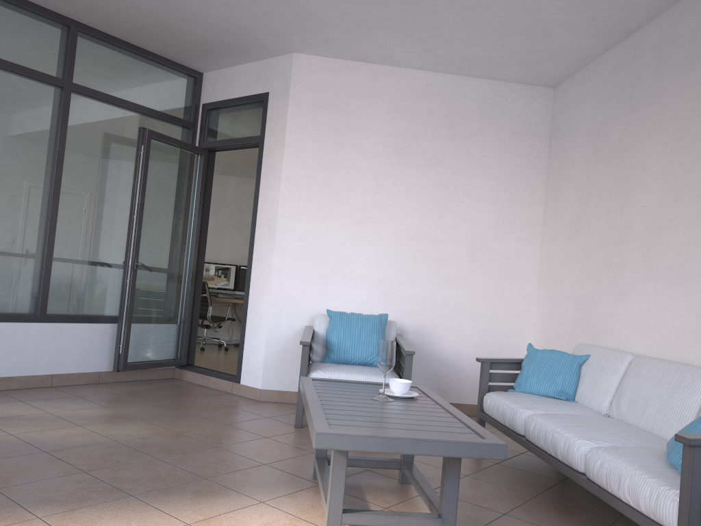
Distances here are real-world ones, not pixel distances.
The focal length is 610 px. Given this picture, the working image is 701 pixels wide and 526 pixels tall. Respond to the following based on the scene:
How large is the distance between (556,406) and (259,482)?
1.77 meters

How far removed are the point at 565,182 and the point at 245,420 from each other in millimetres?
3126

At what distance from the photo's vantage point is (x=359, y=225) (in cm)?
509

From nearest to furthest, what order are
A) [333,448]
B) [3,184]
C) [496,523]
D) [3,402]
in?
[333,448], [496,523], [3,402], [3,184]

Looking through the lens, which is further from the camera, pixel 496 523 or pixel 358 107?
pixel 358 107

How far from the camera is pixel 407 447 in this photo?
218 cm

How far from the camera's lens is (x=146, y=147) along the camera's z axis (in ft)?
16.4

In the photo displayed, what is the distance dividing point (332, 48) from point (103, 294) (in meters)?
2.80

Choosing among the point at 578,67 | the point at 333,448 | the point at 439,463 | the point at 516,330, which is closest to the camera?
the point at 333,448

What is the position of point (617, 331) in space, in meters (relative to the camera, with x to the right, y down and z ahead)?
(1.76, 0.45, 3.99)

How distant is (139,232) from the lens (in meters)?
5.00

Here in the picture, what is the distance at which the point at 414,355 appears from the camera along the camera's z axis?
5.12 metres

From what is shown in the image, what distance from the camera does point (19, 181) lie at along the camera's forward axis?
4.56 metres

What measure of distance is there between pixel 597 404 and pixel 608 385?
0.13 meters

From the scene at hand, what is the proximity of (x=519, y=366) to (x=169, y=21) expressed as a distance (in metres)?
3.66

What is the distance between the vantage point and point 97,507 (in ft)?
8.15

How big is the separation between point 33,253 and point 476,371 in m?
3.69

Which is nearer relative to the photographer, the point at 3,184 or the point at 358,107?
the point at 3,184

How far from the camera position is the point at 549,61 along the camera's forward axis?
4770mm

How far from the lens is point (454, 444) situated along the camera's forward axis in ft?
7.22

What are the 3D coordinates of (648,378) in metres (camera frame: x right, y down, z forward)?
(1.58, 0.61, 3.23)

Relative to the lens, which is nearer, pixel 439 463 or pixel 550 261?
pixel 439 463

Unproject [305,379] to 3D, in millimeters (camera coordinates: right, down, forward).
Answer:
(-243, 632, 3286)
